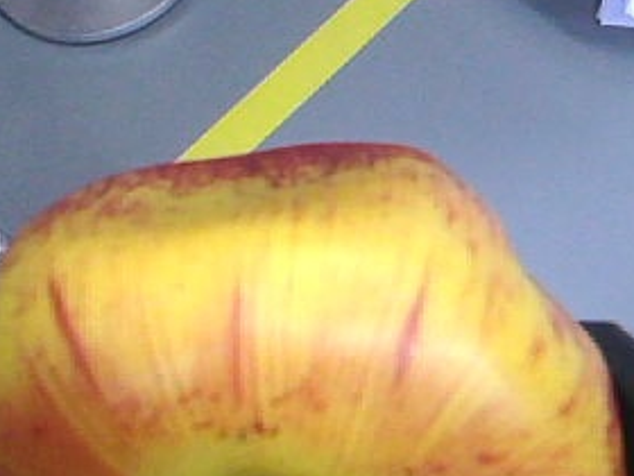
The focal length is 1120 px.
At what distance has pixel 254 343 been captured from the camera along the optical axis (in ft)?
0.300

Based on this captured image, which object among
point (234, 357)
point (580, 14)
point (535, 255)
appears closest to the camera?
point (234, 357)

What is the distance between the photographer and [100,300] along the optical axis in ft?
0.306

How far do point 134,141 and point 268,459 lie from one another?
1182 millimetres

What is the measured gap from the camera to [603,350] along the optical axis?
111mm

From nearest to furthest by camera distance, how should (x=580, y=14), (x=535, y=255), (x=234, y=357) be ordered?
(x=234, y=357), (x=535, y=255), (x=580, y=14)

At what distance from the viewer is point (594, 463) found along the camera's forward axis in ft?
0.321

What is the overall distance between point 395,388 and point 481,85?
3.822 ft

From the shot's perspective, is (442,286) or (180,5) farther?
(180,5)

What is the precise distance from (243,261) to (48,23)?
1.258 meters

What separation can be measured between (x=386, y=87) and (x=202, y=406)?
116.7cm

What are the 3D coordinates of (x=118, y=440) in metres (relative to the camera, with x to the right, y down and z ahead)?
(-0.016, 0.016, 0.092)

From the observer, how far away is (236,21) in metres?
1.291

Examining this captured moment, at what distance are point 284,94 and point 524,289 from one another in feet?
3.812

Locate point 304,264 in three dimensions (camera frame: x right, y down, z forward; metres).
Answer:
(-0.001, 0.002, 0.094)

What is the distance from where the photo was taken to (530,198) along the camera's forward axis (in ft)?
3.867

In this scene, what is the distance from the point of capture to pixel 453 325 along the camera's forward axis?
0.094 m

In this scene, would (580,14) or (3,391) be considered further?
(580,14)

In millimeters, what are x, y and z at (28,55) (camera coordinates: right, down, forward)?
(-342, -216, 1304)

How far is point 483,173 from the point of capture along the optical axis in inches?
46.91

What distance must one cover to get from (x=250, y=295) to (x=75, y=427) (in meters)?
0.018

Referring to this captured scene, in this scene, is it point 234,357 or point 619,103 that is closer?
point 234,357

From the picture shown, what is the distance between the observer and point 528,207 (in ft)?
3.859
